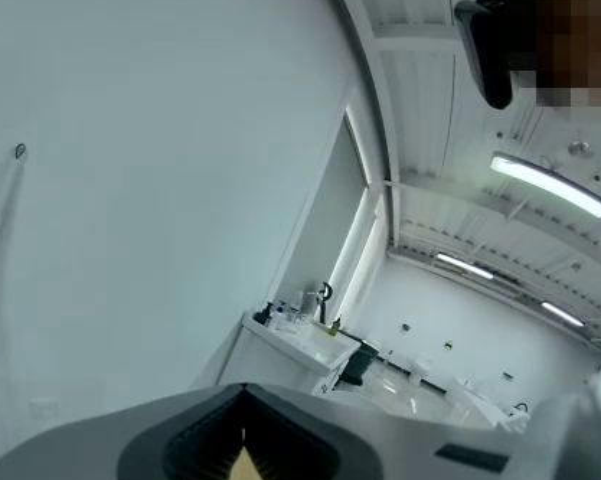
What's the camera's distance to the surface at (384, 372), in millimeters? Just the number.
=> 3724
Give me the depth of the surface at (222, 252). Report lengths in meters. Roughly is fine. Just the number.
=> 0.84
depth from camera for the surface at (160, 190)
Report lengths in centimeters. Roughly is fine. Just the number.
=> 56
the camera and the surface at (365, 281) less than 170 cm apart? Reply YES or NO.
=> NO.
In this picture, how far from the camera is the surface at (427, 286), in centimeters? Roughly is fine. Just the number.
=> 475
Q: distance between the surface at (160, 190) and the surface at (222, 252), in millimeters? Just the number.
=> 359
